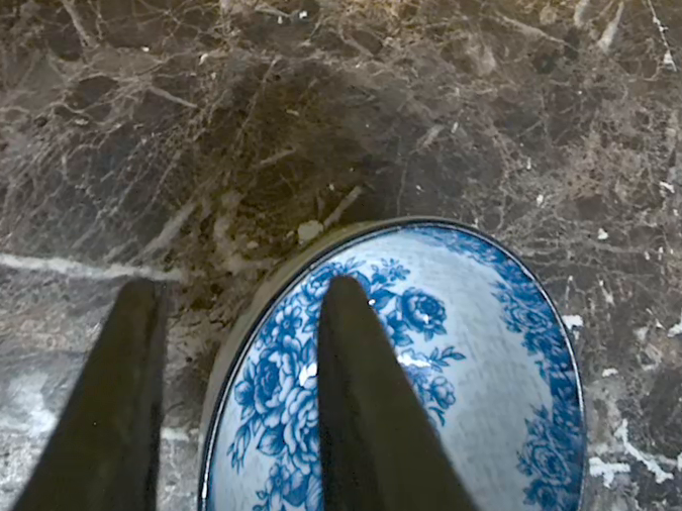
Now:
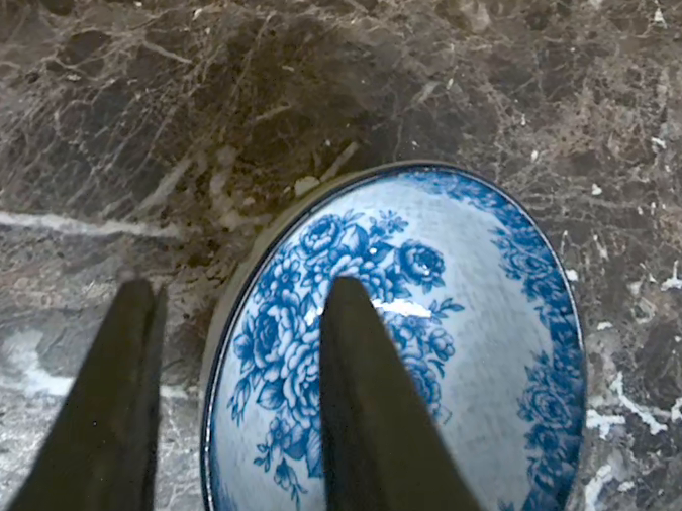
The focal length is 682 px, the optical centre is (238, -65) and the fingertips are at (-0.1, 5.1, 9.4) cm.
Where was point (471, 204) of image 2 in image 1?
[472, 258]
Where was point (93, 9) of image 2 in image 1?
[101, 55]
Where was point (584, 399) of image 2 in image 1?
[585, 451]
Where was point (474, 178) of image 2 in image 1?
[474, 233]
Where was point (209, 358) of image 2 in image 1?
[210, 402]
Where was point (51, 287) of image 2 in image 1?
[56, 329]
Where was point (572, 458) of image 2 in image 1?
out of view
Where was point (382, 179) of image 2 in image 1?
[384, 233]
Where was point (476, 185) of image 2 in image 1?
[476, 240]
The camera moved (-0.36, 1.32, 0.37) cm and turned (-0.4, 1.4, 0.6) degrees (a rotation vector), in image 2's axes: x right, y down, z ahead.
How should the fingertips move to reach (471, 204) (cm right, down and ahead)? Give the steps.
Match in image 1: (472, 258)
Lens distortion: small, but non-square pixels can throw off triangulation
Estimated depth ~ 20.0 cm
Right of the camera ~ 6.8 cm
Down from the camera ~ 7.4 cm
Offset = (right, down, depth) - fingertips = (6.8, 7.4, 20.0) - (-0.1, 5.1, 9.4) = (6.9, 2.3, 10.6) cm
Between the fingers? no
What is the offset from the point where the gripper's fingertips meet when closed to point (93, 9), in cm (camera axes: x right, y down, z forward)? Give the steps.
Match in image 1: (101, 55)
Lens distortion: small, but non-square pixels can throw off triangulation
Estimated depth ~ 21.9 cm
Right of the camera ~ -4.7 cm
Down from the camera ~ 2.2 cm
Offset = (right, down, depth) - fingertips = (-4.7, 2.2, 21.9) - (-0.1, 5.1, 9.4) = (-4.6, -2.9, 12.5) cm
Between the fingers? no
